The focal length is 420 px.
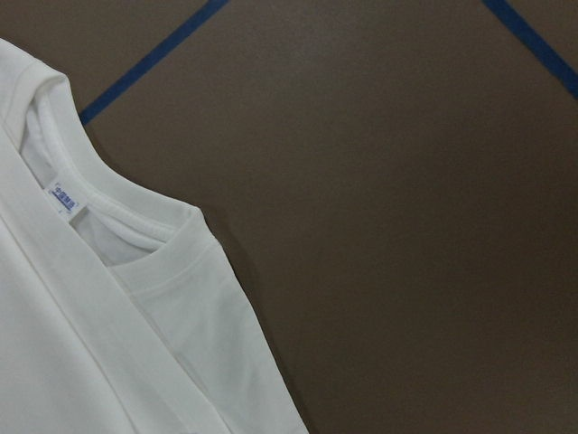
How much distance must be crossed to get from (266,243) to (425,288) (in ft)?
0.319

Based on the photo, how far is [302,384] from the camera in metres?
0.248

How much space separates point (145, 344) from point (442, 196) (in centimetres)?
20.4

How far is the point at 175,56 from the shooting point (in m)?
0.280

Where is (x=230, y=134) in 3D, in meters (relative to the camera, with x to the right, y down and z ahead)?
(-0.038, -0.052, 0.269)

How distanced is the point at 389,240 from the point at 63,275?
0.707 ft

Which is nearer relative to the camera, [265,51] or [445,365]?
[445,365]

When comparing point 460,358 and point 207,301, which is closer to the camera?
point 460,358

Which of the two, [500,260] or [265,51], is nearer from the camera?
[500,260]

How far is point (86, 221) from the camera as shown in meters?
0.285

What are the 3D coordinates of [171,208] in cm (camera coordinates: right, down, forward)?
(-7.7, -0.5, 27.2)

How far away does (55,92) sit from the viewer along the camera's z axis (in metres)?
0.291

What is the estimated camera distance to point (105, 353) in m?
0.271

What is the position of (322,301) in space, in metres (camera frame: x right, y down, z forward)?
(0.020, 0.051, 0.250)

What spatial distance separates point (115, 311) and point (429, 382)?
0.650 feet

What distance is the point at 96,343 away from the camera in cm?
27.3

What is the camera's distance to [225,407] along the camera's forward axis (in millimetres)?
253

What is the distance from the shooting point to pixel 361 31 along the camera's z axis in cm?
25.9

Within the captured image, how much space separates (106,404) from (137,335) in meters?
0.049

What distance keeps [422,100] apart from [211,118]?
0.432 feet

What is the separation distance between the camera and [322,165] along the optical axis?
0.839ft
